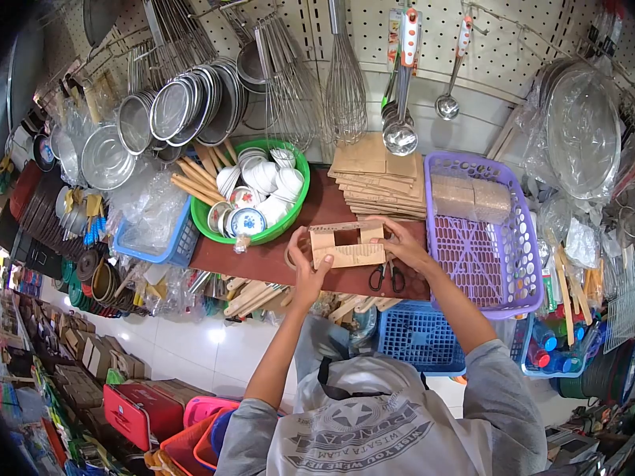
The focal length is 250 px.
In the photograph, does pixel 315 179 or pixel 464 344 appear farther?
pixel 315 179

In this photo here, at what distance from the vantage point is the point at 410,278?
60.5 cm

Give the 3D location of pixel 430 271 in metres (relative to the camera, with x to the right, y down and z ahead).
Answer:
(0.209, 0.064, 0.419)

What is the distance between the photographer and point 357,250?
436 millimetres

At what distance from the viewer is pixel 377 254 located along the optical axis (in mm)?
434

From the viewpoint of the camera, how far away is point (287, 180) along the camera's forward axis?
0.584m

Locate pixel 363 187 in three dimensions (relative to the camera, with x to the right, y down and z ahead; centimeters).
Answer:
(11.0, -12.2, 57.2)

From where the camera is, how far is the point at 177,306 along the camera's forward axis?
3.411ft

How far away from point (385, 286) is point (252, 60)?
61.8cm

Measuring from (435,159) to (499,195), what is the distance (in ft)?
0.729

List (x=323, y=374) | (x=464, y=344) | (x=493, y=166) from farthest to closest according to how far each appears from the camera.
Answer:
1. (x=493, y=166)
2. (x=323, y=374)
3. (x=464, y=344)

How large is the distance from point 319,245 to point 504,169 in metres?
0.617

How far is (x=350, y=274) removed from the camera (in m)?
0.628

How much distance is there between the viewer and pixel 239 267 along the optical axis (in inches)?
27.42

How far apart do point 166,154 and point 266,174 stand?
0.313 meters

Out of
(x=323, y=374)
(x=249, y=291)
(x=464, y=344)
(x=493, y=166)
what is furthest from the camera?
(x=249, y=291)

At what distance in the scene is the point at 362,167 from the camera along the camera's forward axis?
56.9 centimetres

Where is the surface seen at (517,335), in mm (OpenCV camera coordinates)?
(740, 367, 629)

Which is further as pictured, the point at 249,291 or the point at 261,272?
the point at 249,291

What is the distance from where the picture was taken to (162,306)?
3.422ft

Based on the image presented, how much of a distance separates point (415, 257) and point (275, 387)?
1.175 feet

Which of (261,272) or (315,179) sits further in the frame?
(315,179)

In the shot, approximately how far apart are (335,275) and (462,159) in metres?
0.521
